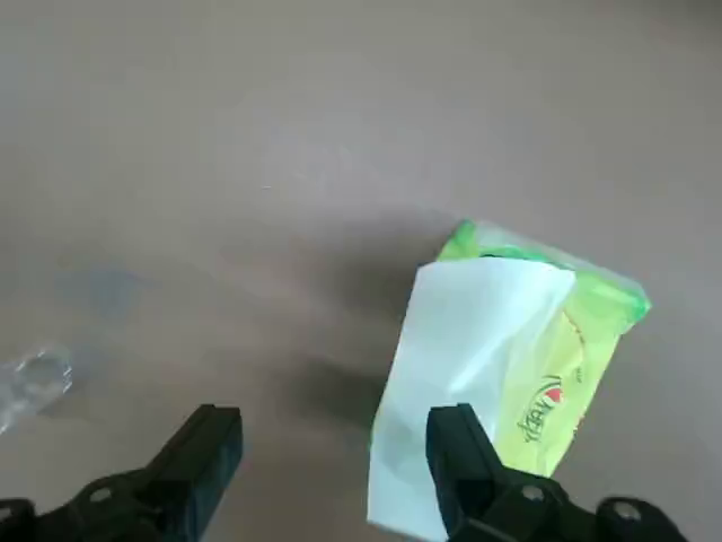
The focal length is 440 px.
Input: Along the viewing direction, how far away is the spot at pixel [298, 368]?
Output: 27.3 cm
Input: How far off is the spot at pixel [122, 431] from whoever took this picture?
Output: 28.6 cm
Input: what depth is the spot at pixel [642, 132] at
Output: 24.3 cm
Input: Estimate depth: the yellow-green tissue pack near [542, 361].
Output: 18.9 cm
